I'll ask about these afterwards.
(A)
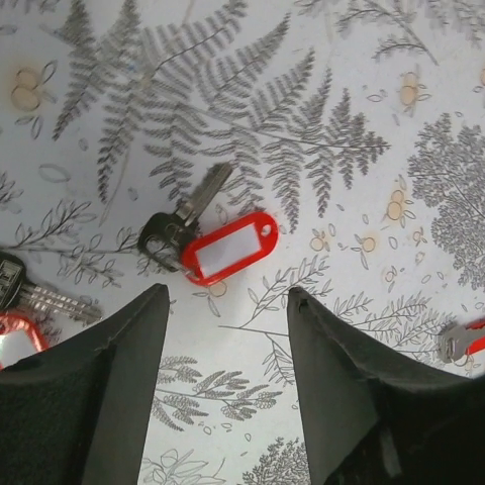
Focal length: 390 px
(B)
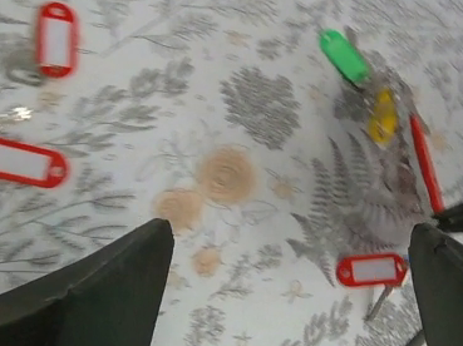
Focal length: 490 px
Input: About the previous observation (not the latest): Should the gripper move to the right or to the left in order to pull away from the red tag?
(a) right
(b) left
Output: (a)
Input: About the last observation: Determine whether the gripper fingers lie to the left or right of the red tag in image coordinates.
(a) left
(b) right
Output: (b)
